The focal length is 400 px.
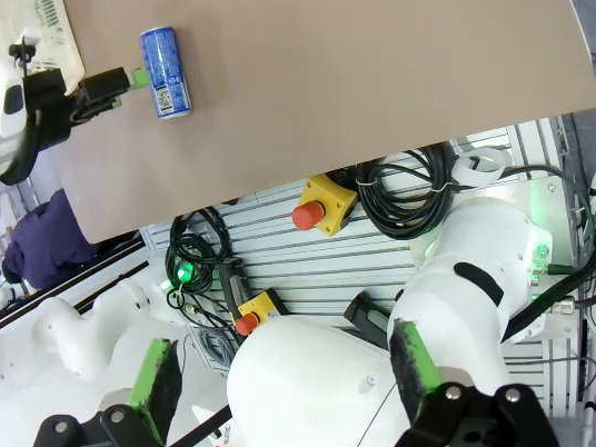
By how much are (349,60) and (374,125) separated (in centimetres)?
7.5

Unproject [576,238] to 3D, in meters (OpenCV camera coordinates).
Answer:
(0.359, 0.018, 0.435)

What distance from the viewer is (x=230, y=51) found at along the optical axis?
49.7cm

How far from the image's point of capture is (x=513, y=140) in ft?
1.438

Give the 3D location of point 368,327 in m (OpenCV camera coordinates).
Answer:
(0.123, 0.180, 0.680)

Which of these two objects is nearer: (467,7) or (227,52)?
(467,7)

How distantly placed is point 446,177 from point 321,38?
234mm

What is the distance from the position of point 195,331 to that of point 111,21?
0.849 meters

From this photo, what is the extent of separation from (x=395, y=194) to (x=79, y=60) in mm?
696

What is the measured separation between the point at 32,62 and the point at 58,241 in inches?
83.37

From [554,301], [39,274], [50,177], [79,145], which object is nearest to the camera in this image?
[554,301]

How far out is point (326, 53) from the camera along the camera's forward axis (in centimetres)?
42.0

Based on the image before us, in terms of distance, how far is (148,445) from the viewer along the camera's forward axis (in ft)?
0.266

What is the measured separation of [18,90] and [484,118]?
1.532 ft

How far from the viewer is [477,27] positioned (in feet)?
1.035

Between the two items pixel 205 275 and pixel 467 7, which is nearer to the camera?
pixel 467 7

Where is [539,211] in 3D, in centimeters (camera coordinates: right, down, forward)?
(30.7, -1.6, 45.0)

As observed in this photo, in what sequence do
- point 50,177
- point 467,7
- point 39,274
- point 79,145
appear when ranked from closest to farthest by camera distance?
point 467,7 < point 79,145 < point 39,274 < point 50,177

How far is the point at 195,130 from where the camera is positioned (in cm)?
60.0

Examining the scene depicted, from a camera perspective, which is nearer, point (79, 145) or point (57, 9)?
point (57, 9)

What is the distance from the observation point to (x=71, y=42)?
711 millimetres

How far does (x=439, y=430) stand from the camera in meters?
0.083

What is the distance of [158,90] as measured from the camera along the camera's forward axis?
54.1 centimetres
